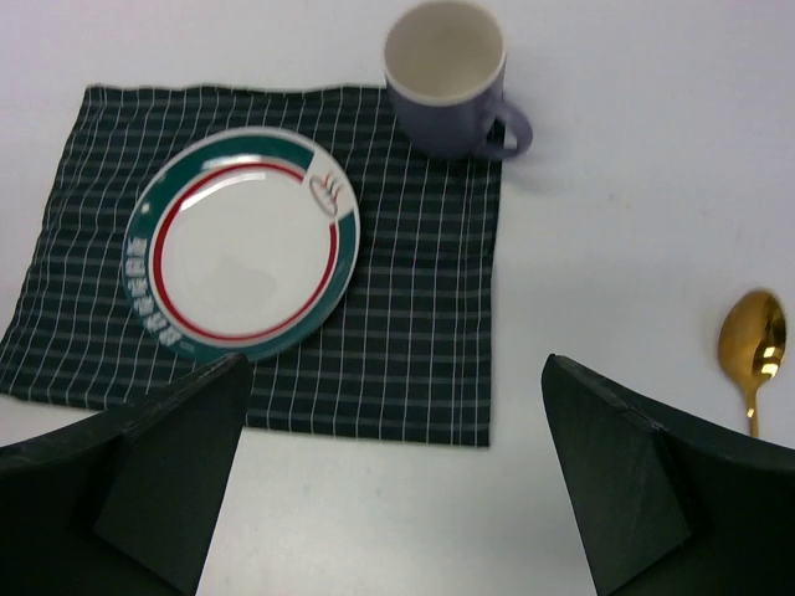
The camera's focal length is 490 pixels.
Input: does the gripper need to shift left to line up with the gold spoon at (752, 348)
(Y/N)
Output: N
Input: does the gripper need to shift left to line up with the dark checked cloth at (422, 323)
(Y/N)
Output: N
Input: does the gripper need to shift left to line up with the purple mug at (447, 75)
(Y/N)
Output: N
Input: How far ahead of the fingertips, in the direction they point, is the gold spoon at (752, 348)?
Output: 10.2 centimetres
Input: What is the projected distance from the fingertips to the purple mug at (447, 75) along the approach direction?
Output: 24.6 centimetres
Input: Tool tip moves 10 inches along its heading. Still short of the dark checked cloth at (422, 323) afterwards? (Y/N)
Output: N
